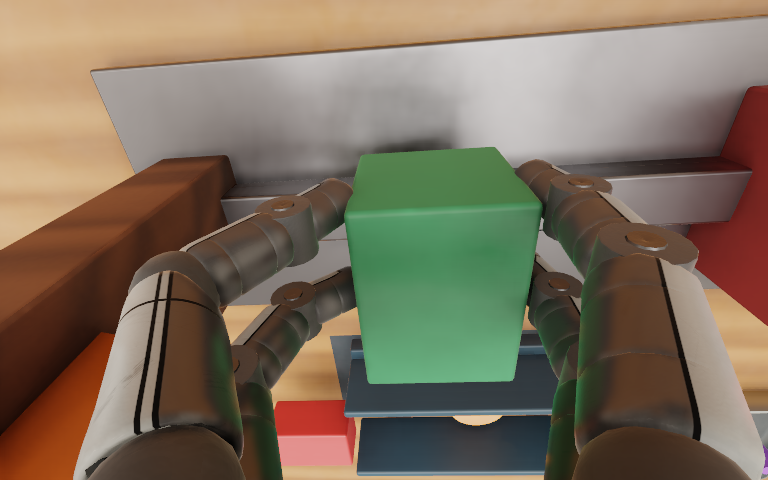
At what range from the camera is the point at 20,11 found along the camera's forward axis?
7.21 inches

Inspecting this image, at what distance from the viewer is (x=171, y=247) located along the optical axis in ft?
0.494

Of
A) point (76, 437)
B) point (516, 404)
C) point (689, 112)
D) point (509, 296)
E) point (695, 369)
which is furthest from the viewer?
point (516, 404)

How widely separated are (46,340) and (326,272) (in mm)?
155

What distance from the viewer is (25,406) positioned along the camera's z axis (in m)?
0.091

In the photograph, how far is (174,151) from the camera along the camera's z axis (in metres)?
0.203

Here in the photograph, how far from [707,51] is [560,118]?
6.9 centimetres

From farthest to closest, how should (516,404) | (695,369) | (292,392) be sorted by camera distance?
(292,392) → (516,404) → (695,369)

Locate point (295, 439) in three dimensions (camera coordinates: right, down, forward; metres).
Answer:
(-0.064, 0.144, 0.258)

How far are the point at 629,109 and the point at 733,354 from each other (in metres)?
0.250

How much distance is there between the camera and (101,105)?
8.10 inches

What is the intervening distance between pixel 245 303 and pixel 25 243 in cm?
14.5

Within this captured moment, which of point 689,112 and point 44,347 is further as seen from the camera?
point 689,112

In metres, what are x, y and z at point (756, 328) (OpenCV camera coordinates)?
(0.288, 0.068, 0.276)

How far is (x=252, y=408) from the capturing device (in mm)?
89

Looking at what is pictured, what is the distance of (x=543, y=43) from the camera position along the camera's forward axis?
0.558 ft

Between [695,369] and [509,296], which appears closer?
[695,369]

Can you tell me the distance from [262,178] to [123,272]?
0.326 ft

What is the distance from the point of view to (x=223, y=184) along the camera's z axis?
196 mm

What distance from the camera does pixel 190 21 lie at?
18.3cm

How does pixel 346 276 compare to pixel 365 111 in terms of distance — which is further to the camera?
pixel 365 111

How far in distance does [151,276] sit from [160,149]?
0.532 ft

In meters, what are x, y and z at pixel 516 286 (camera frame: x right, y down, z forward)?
(0.044, 0.016, 0.120)
